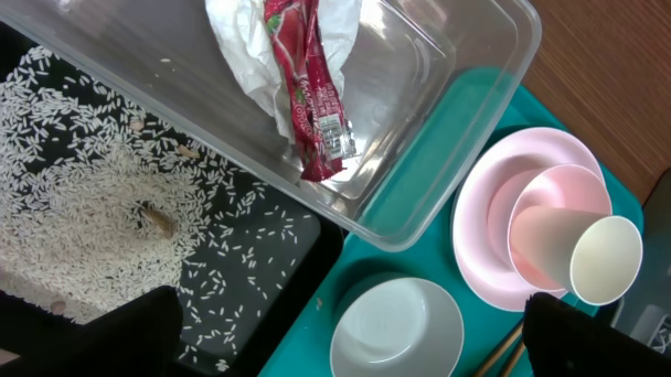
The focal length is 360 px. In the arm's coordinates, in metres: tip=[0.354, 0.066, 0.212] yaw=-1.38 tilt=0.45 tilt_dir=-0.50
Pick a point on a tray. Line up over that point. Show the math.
Tray: at (425, 261)
Spot straight below the gripper: (278, 190)
Offset right in the image ≈ 0.139 m
Offset up in the image ≈ -0.075 m
Image right, in the arm's axes = (cos(yaw), sin(yaw)) = (cos(-1.38), sin(-1.38)) = (0.190, -0.982)
Image up, in the arm's axes = (-sin(yaw), cos(yaw)) = (0.982, 0.190)
Move = offset right * image right + offset up * image up = 0.139 * (0.190, -0.982) + (-0.075) * (0.982, 0.190) = (-0.047, -0.151) m
Goal = tip + move = (0.354, 0.066) + (-0.047, -0.151) = (0.307, -0.085) m
Length of the move = sqrt((-0.047)^2 + (-0.151)^2) = 0.158 m
Already lined up (within 0.02 m)? 0.158 >= 0.02, so no
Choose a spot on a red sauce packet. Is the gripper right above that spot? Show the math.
Red sauce packet: at (322, 136)
Spot straight below the gripper: (278, 190)
Offset right in the image ≈ 0.030 m
Offset up in the image ≈ 0.046 m
Image right, in the arm's axes = (cos(yaw), sin(yaw)) = (cos(-1.38), sin(-1.38)) = (0.190, -0.982)
Image up, in the arm's axes = (-sin(yaw), cos(yaw)) = (0.982, 0.190)
Move = offset right * image right + offset up * image up = 0.030 * (0.190, -0.982) + 0.046 * (0.982, 0.190) = (0.051, -0.021) m
Goal = tip + move = (0.354, 0.066) + (0.051, -0.021) = (0.405, 0.045) m
Length of the move = sqrt(0.051^2 + (-0.021)^2) = 0.055 m
Lined up (within 0.02 m)? 0.055 >= 0.02, so no
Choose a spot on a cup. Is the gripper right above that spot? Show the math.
Cup: at (579, 245)
Spot straight below the gripper: (278, 190)
Offset right in the image ≈ 0.224 m
Offset up in the image ≈ -0.037 m
Image right, in the arm's axes = (cos(yaw), sin(yaw)) = (cos(-1.38), sin(-1.38)) = (0.190, -0.982)
Image up, in the arm's axes = (-sin(yaw), cos(yaw)) = (0.982, 0.190)
Move = offset right * image right + offset up * image up = 0.224 * (0.190, -0.982) + (-0.037) * (0.982, 0.190) = (0.006, -0.227) m
Goal = tip + move = (0.354, 0.066) + (0.006, -0.227) = (0.360, -0.161) m
Length of the move = sqrt(0.006^2 + (-0.227)^2) = 0.227 m
Lined up (within 0.02 m)? 0.227 >= 0.02, so no
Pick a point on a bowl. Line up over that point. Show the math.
Bowl: at (398, 333)
Spot straight below the gripper: (278, 190)
Offset right in the image ≈ 0.111 m
Offset up in the image ≈ -0.143 m
Image right, in the arm's axes = (cos(yaw), sin(yaw)) = (cos(-1.38), sin(-1.38)) = (0.190, -0.982)
Image up, in the arm's axes = (-sin(yaw), cos(yaw)) = (0.982, 0.190)
Move = offset right * image right + offset up * image up = 0.111 * (0.190, -0.982) + (-0.143) * (0.982, 0.190) = (-0.119, -0.136) m
Goal = tip + move = (0.354, 0.066) + (-0.119, -0.136) = (0.235, -0.070) m
Length of the move = sqrt((-0.119)^2 + (-0.136)^2) = 0.181 m
Already lined up (within 0.02 m)? 0.181 >= 0.02, so no
